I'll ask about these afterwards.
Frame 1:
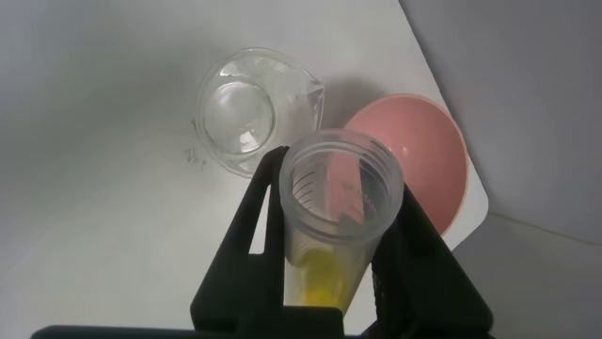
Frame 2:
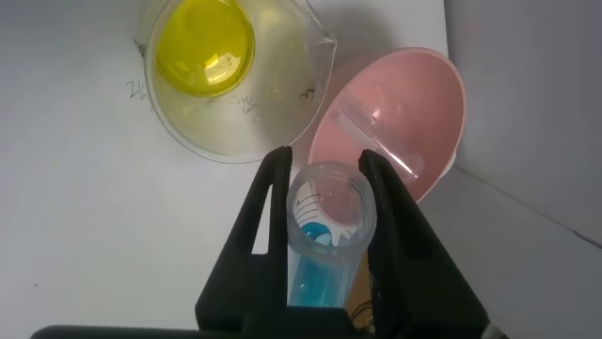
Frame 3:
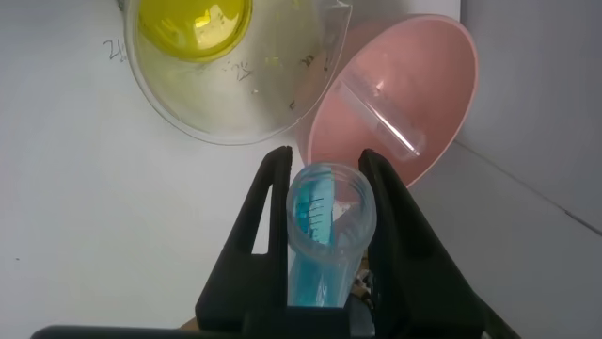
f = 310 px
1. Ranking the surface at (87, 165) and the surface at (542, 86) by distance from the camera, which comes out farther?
The surface at (542, 86).
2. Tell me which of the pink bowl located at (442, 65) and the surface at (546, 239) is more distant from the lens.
The surface at (546, 239).
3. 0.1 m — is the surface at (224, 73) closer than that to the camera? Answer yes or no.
No.
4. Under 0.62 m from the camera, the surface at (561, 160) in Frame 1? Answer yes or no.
Yes.
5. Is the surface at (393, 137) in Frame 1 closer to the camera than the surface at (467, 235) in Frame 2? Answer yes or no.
Yes.
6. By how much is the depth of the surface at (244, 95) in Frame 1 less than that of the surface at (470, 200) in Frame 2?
0.142 m.
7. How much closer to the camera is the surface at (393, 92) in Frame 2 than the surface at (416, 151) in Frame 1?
0.049 m.
